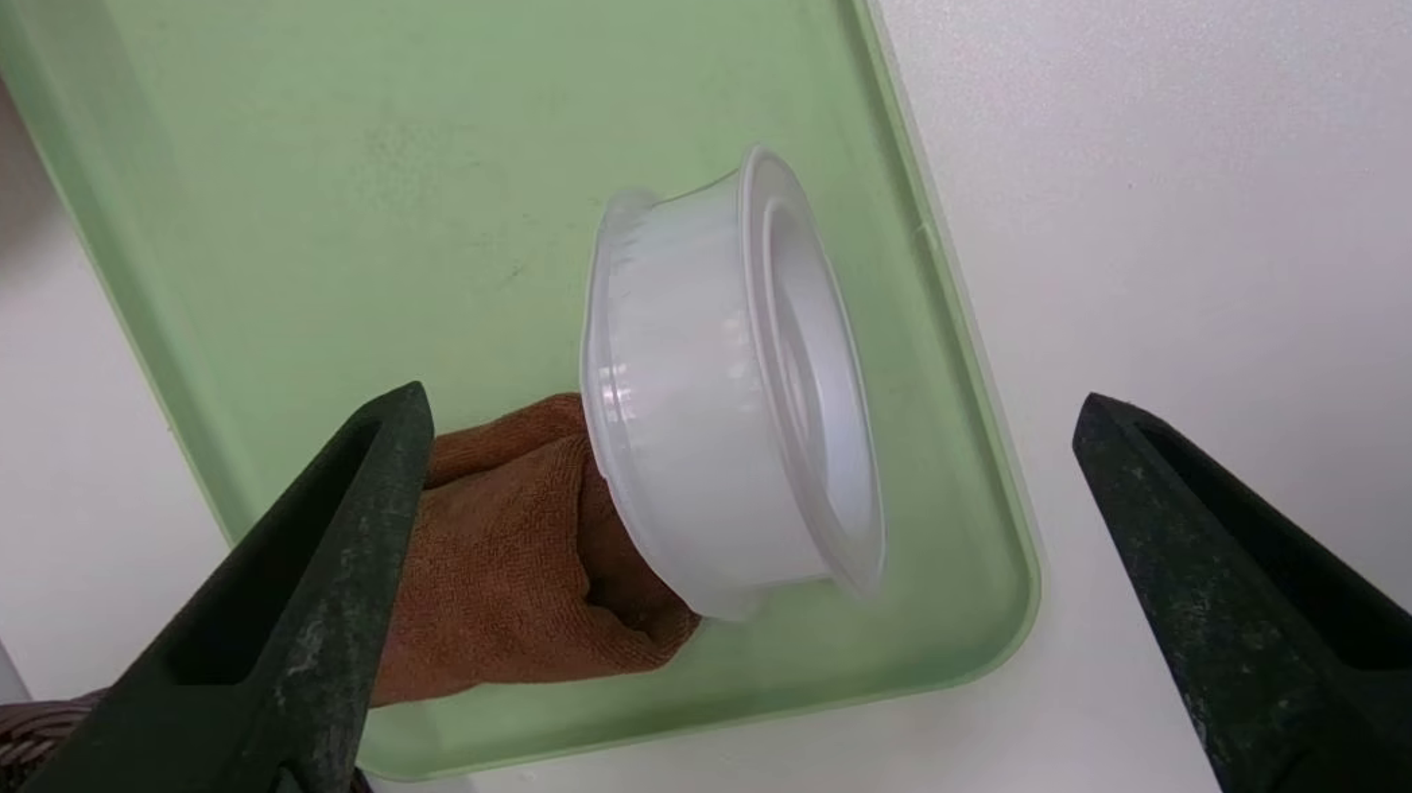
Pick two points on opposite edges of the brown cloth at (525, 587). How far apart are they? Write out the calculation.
Actual size: about 7.8 cm
Opposite edges: (503, 416), (538, 682)
Size in pixels = sqrt((538 - 503)^2 + (682 - 416)^2) = 268 px
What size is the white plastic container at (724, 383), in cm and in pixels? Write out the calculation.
Actual size: about 8.5 cm
Opposite edges: (673, 200), (774, 589)
Size in pixels = sqrt((774 - 673)^2 + (589 - 200)^2) = 402 px
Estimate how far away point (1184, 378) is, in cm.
23.2
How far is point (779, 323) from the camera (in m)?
0.168
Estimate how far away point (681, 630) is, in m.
0.256
